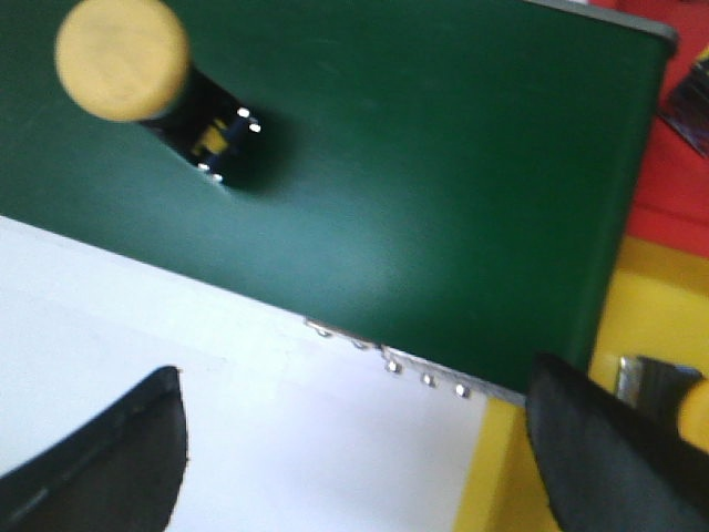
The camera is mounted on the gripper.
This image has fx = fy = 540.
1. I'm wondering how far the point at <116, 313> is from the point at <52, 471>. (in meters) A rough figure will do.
Around 0.24 meters, point to point.
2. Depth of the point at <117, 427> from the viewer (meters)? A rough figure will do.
0.09 meters or so.
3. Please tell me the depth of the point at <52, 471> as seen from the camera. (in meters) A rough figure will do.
Depth: 0.08 meters.
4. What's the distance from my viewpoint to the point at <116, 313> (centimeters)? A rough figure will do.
That's 30 centimeters.
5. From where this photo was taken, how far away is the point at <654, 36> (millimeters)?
Somewhere near 220 millimeters.
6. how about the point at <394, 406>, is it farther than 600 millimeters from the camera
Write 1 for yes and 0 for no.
0
